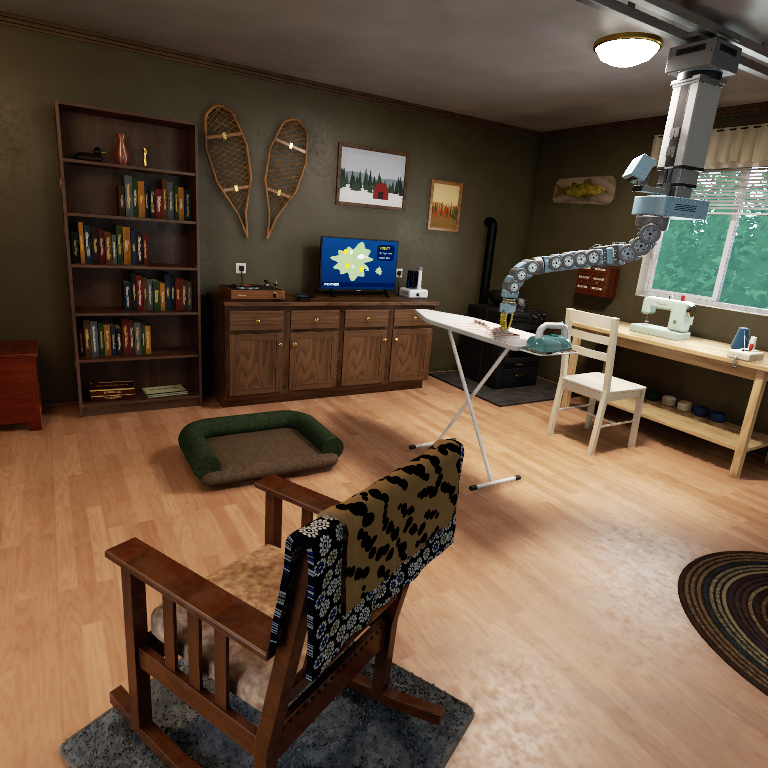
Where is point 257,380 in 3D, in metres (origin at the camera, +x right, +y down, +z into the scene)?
(-0.946, -0.026, 4.066)

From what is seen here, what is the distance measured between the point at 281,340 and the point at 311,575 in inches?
129.13

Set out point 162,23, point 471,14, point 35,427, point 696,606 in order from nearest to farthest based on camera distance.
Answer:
point 696,606 < point 471,14 < point 162,23 < point 35,427

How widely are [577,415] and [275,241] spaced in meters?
2.87

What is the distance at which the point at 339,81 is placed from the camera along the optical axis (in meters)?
4.06

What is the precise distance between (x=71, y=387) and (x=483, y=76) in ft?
11.70

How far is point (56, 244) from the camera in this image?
3.58 m

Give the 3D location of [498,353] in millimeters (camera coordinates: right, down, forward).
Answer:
(1049, -279, 4979)

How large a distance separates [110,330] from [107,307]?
0.589 feet

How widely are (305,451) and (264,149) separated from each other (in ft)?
7.83

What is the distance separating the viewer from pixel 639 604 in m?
2.21

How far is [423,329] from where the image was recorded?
471.4 cm

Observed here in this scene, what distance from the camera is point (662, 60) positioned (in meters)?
3.06

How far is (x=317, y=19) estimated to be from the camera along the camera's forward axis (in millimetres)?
2855

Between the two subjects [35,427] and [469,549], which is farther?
[35,427]

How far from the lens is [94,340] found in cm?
366.3

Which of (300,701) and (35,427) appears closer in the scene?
(300,701)

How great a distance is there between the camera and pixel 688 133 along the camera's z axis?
2.59 meters

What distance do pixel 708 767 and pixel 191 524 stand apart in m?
2.11

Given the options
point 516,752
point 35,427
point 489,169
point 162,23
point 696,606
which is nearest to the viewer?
point 516,752

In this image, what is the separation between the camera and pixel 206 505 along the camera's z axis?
2.70 meters

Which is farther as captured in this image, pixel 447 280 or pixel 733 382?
pixel 447 280

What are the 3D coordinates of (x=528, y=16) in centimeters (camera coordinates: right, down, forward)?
(69.1, -175.8, 260.0)
